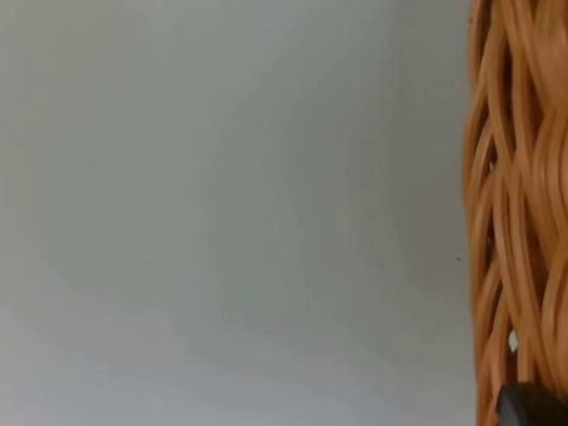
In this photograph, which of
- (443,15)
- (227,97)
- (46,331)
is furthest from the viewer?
(443,15)

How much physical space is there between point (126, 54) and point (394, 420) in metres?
0.174

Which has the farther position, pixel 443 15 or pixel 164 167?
pixel 443 15

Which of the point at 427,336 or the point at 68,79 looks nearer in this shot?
the point at 68,79

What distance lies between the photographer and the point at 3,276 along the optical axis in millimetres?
257

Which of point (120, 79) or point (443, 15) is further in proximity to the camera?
point (443, 15)

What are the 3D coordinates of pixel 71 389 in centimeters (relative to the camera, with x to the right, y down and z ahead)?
(-7.2, 6.0, 26.0)

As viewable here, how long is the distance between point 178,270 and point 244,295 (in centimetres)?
2.7

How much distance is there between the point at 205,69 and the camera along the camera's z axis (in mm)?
296

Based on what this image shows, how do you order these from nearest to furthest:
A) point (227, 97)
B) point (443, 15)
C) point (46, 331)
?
point (46, 331), point (227, 97), point (443, 15)

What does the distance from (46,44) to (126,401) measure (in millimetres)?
129

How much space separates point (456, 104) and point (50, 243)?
0.180 meters

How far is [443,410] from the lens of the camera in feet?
1.020

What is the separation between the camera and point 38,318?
0.259m

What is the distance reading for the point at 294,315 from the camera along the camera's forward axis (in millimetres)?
294

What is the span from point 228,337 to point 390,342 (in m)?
0.068

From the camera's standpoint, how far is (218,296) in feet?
0.930

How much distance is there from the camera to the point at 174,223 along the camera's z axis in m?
0.282

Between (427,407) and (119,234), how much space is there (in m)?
0.140

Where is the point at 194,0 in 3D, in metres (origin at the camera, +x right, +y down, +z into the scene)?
(-0.035, -0.082, 0.298)

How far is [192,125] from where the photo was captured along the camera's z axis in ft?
0.951

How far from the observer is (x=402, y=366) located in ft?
1.008

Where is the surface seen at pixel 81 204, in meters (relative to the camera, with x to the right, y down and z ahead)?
(-0.071, -0.003, 0.270)
